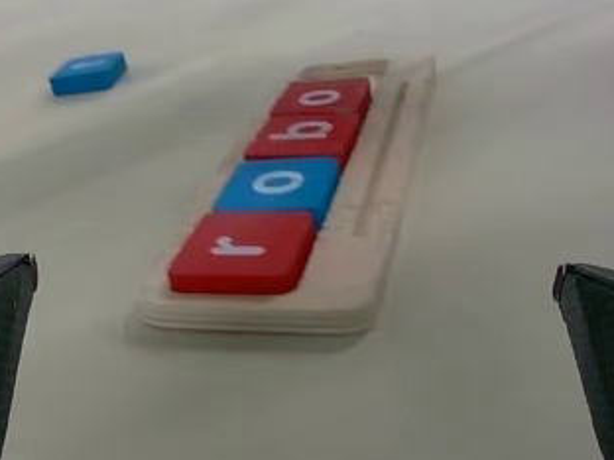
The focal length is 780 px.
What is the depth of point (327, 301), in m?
0.179
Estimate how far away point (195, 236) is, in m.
0.207
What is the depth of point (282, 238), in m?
0.197
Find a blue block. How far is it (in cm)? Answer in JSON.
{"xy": [284, 183], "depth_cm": 22.3}
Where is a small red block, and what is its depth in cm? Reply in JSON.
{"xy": [239, 254], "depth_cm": 19.5}
